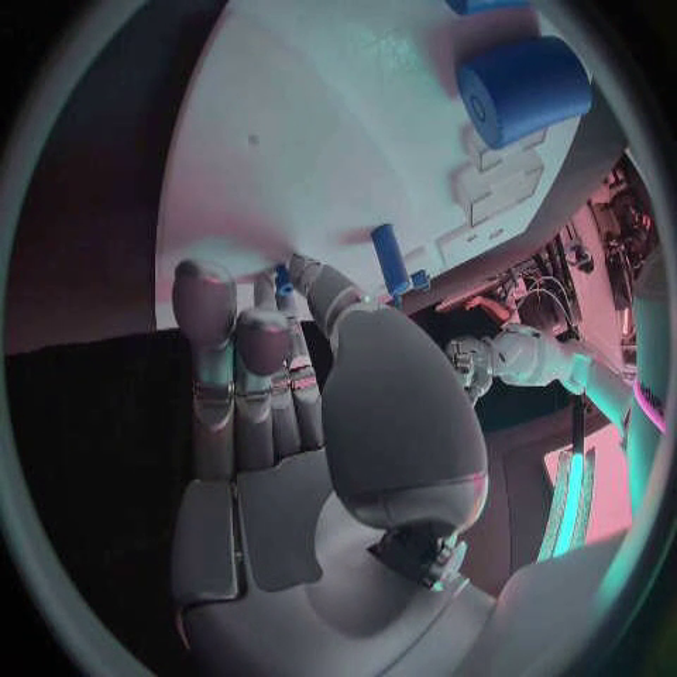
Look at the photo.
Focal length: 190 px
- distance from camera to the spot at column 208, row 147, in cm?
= 4.4
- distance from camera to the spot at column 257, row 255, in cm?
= 10.8
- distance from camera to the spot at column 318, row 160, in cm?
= 6.6
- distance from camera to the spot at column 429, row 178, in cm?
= 9.3
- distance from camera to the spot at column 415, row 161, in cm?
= 8.0
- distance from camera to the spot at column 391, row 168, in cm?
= 8.1
